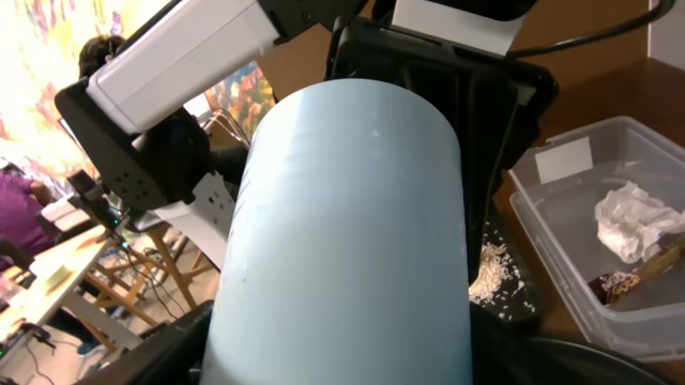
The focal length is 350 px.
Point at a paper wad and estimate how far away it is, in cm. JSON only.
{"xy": [637, 218], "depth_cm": 46.0}
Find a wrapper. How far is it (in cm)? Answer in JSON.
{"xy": [626, 280], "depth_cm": 40.6}
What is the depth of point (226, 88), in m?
2.559
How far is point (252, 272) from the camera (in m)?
0.076
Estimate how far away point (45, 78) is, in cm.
250.1
